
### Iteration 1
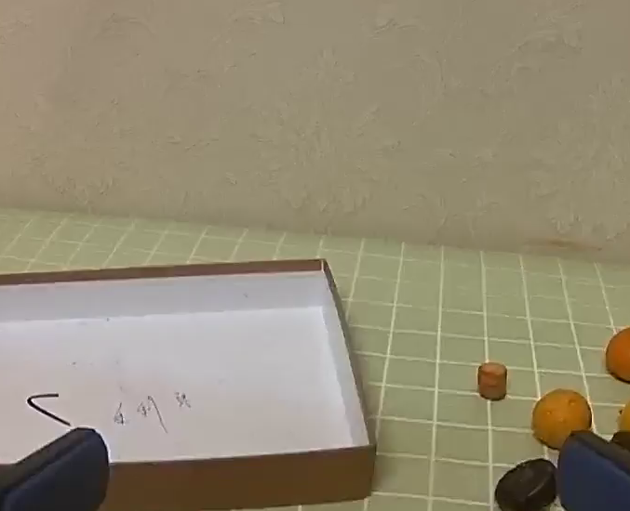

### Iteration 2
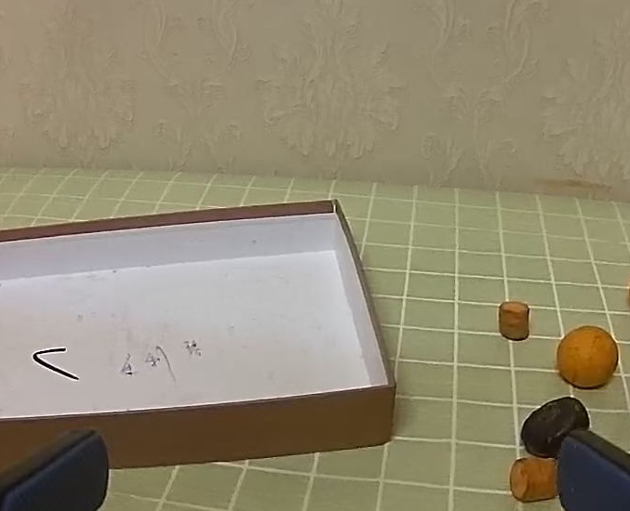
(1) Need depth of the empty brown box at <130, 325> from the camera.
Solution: 475 mm.
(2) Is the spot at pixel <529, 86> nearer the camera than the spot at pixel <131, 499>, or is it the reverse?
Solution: The spot at pixel <131, 499>.
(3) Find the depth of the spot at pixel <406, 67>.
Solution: 615 mm.
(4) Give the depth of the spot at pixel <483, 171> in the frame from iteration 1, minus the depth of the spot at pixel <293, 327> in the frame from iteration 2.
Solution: 175 mm.
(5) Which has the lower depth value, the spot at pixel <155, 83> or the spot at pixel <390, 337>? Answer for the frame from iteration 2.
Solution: The spot at pixel <390, 337>.
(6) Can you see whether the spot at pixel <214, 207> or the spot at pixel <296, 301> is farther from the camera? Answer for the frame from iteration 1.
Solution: The spot at pixel <214, 207>.
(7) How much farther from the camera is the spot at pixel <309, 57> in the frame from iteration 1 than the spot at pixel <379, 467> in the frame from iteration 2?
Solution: 255 mm.
